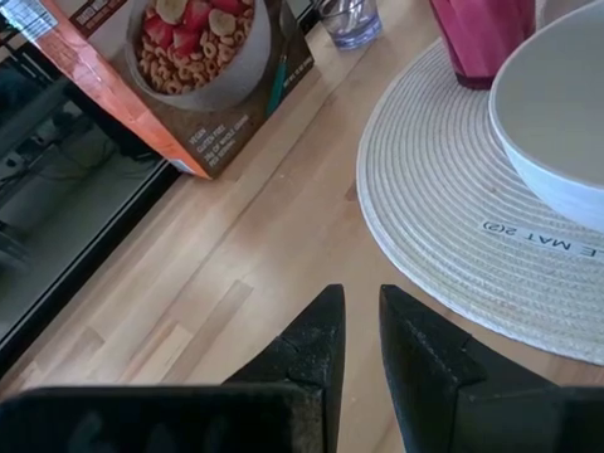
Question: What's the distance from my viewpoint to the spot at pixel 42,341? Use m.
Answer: 0.412 metres.

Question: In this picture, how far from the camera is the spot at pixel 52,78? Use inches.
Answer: 113.7 inches.

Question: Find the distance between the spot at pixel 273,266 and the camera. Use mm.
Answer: 322 millimetres.

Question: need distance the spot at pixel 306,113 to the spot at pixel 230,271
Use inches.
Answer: 7.6 inches.

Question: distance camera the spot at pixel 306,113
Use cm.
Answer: 43.5 centimetres.

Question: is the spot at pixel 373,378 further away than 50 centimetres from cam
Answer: No.

